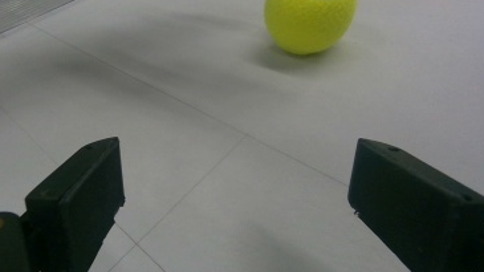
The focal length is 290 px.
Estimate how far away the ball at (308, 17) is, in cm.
20.4
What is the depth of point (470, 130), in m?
0.17
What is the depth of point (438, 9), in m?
0.27
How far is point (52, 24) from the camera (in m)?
0.35
